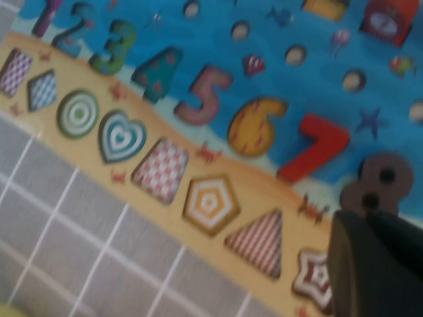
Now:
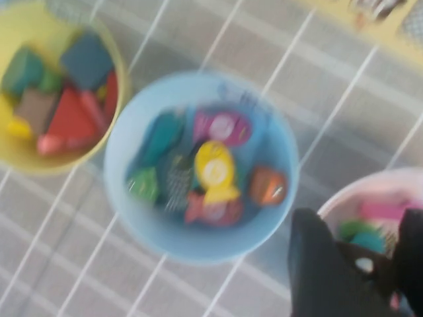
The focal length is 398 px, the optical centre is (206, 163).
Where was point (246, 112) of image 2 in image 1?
out of view
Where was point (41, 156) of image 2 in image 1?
out of view
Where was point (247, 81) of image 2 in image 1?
out of view
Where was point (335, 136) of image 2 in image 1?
out of view
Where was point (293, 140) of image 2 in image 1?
out of view
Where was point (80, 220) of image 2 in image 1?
out of view
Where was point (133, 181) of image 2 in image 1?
out of view
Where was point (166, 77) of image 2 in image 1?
out of view
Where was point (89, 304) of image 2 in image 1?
out of view
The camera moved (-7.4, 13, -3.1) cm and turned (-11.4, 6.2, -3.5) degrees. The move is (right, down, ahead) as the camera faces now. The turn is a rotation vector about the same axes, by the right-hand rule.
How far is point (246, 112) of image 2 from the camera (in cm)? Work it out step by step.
In image 1: out of view, so can't triangulate
Depth ~ 27.0 cm
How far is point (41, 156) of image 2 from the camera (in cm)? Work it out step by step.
In image 1: out of view, so can't triangulate
Depth ~ 28.8 cm
